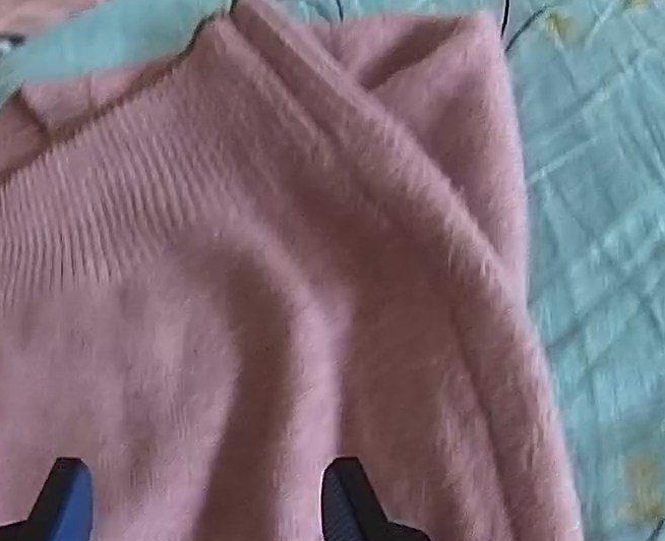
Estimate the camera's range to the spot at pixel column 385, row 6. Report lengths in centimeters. 22.7
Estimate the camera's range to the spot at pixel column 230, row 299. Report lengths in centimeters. 19.8
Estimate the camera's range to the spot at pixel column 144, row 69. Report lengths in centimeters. 25.1
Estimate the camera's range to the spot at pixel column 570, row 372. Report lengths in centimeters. 17.2
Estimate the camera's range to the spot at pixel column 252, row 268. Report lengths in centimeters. 19.8
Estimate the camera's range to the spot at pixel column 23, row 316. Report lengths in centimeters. 22.6
